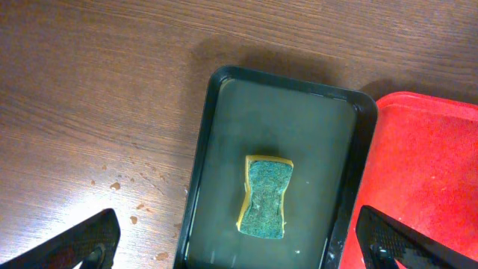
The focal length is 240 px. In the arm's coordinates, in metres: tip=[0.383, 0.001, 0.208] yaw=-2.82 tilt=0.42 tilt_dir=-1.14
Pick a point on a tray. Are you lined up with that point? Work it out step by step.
Tray: at (302, 122)
Where the gripper would land: (247, 157)
Gap right in the image ~ 0.069 m
Gap up in the image ~ 0.043 m
Image right, in the arm's axes = (cos(yaw), sin(yaw)) = (cos(-2.82), sin(-2.82)) = (-0.949, -0.316)
Image up, in the arm's axes = (-sin(yaw), cos(yaw)) = (0.316, -0.949)
Move = gap right * image right + gap up * image up = 0.069 * (-0.949, -0.316) + 0.043 * (0.316, -0.949) = (-0.052, -0.063) m
New position = tip + move = (0.383, 0.001) + (-0.052, -0.063) = (0.331, -0.062) m
Length of the move = sqrt((-0.052)**2 + (-0.063)**2) = 0.082 m
Lined up (within 0.02 m)? 0.082 >= 0.02, so no
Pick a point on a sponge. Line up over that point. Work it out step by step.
Sponge: at (261, 223)
Where the gripper would land: (247, 157)
Gap right in the image ~ 0.019 m
Gap up in the image ~ -0.077 m
Image right, in the arm's axes = (cos(yaw), sin(yaw)) = (cos(-2.82), sin(-2.82)) = (-0.949, -0.316)
Image up, in the arm's axes = (-sin(yaw), cos(yaw)) = (0.316, -0.949)
Move = gap right * image right + gap up * image up = 0.019 * (-0.949, -0.316) + (-0.077) * (0.316, -0.949) = (-0.042, 0.067) m
New position = tip + move = (0.383, 0.001) + (-0.042, 0.067) = (0.341, 0.068) m
Length of the move = sqrt((-0.042)**2 + 0.067**2) = 0.079 m
Lined up before the move (within 0.02 m)? 0.079 >= 0.02, so no
